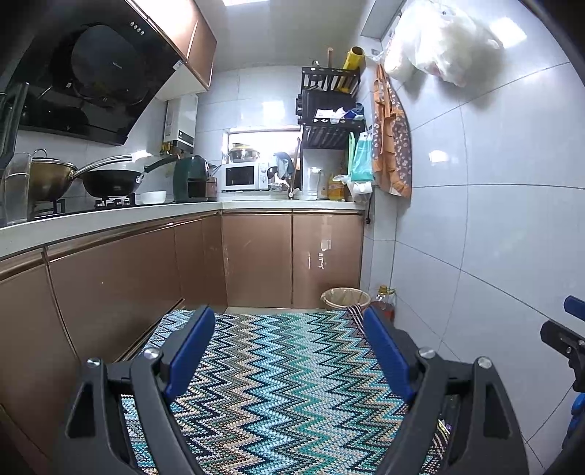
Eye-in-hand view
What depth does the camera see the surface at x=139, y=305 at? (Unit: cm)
About 55.3cm
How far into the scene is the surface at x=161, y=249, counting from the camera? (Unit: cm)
About 70.6cm
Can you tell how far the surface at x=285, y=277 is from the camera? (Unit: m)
About 1.466m
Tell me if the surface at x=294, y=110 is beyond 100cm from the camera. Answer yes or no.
Yes
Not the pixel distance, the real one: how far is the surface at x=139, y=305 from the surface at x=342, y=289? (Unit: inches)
About 44.4in
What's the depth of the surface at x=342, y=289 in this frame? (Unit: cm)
About 135.6cm
